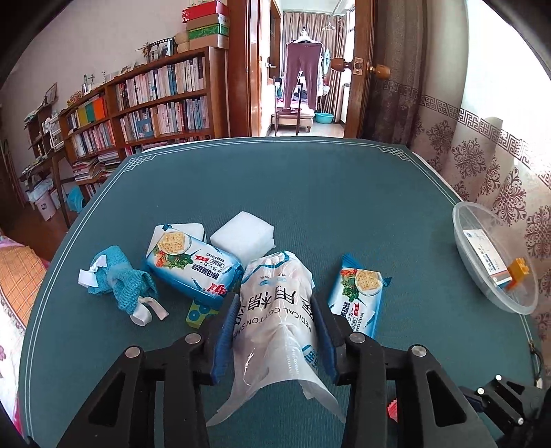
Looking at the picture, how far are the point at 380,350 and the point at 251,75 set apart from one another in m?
1.454

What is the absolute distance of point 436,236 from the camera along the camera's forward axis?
9.83 inches

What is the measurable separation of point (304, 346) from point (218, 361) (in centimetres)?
3.8

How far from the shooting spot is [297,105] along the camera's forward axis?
8.278 ft

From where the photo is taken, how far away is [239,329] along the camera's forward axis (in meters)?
0.100

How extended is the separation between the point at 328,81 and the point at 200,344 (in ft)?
15.059

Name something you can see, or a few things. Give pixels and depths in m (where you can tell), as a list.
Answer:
- clear plastic bowl [482, 286]
- small green block [198, 312]: 0.164 m
- white sponge [243, 238]: 0.204 m
- teal cloth [121, 279]: 0.151 m

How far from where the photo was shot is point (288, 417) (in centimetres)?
11.8

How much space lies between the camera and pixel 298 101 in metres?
2.417

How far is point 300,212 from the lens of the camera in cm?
27.4

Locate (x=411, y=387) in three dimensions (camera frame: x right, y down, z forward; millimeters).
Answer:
(46, 50, 49)

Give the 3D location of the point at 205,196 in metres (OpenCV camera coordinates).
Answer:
(-0.107, -0.069, 0.299)

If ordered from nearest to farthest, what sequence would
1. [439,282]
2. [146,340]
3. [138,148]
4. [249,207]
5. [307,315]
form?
1. [307,315]
2. [146,340]
3. [439,282]
4. [249,207]
5. [138,148]

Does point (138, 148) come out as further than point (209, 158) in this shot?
Yes

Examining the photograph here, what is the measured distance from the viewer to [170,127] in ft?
3.559

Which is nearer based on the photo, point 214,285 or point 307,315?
point 307,315

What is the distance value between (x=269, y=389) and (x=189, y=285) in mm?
103

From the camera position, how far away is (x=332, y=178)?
337mm
